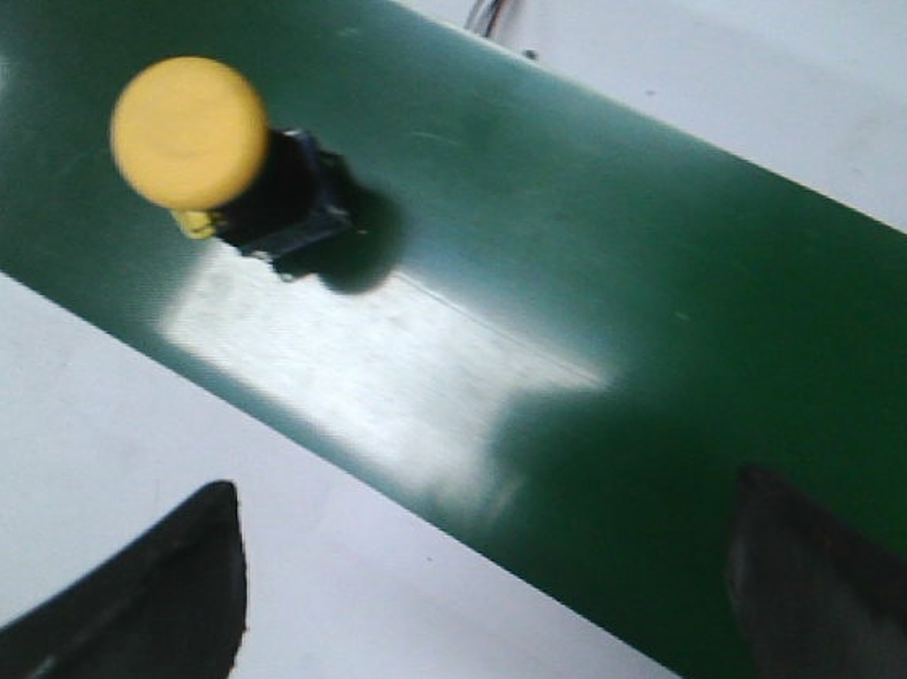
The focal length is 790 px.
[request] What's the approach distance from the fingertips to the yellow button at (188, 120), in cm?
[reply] About 5.8 cm.
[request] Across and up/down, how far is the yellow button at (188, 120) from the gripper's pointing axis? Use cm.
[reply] Left by 5.9 cm and up by 5.3 cm.
